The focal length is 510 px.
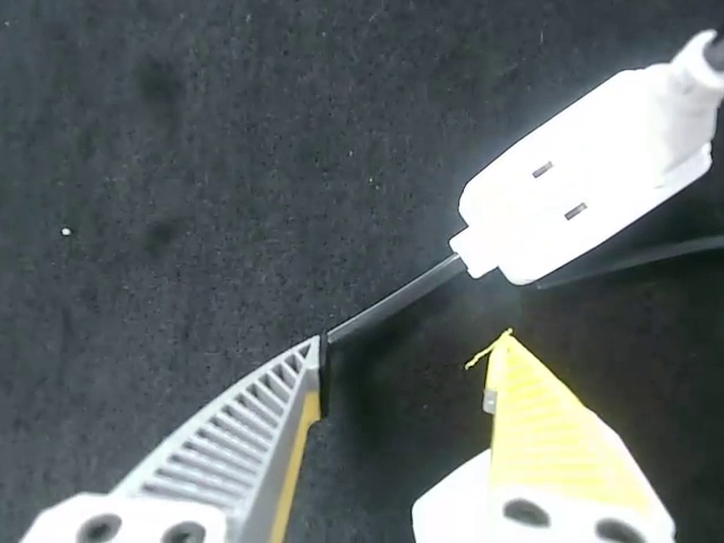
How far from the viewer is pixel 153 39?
15.4cm

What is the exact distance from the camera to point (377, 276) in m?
0.140

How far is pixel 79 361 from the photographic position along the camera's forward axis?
0.482 feet

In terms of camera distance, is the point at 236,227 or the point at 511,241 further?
the point at 236,227

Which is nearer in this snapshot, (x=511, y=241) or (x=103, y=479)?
(x=511, y=241)

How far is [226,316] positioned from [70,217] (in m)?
0.056

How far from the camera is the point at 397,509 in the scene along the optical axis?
0.439 feet

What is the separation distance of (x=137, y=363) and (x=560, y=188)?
120mm

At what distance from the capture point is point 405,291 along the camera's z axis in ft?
0.455

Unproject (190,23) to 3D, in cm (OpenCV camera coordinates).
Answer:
(-4.7, -7.1, 15.3)

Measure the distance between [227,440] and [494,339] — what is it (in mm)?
75

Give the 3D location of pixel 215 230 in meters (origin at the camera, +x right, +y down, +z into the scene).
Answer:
(-0.038, -0.010, 0.146)

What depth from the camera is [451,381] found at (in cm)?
13.5

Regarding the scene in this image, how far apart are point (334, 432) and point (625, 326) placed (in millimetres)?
80

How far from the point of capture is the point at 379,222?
0.463 ft

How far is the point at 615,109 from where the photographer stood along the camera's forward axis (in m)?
0.110

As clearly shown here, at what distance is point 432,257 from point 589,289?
0.134 feet

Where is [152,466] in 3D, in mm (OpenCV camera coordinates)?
(-32, 33, 85)

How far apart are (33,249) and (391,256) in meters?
0.105

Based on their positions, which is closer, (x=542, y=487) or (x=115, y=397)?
(x=542, y=487)

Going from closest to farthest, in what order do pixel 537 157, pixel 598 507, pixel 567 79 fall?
1. pixel 598 507
2. pixel 537 157
3. pixel 567 79

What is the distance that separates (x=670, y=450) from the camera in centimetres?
12.8

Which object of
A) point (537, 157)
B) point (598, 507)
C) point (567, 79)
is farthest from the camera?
point (567, 79)
